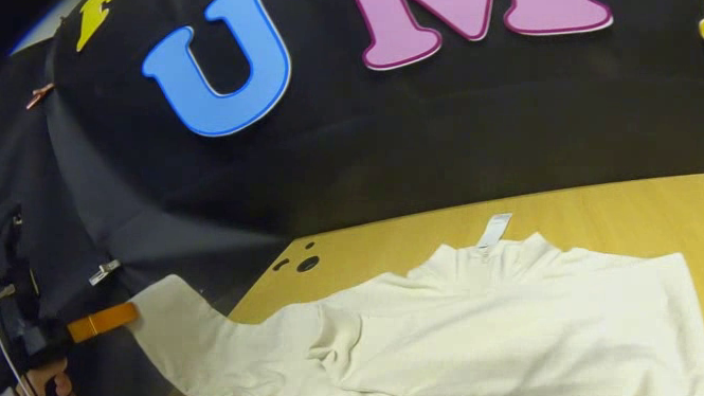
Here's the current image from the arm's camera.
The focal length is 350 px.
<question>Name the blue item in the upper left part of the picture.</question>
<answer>a blue letter U</answer>
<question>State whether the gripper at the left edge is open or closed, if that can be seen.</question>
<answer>It can't be told for sure, but the orange fingers look closed at the edge of the cream fabric.</answer>
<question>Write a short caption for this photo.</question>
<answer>Cream garment spread on a wooden table</answer>
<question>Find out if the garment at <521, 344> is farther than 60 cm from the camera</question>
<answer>no</answer>
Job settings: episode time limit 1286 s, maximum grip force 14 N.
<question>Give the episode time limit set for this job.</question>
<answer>The episode time limit is 1286 s.</answer>
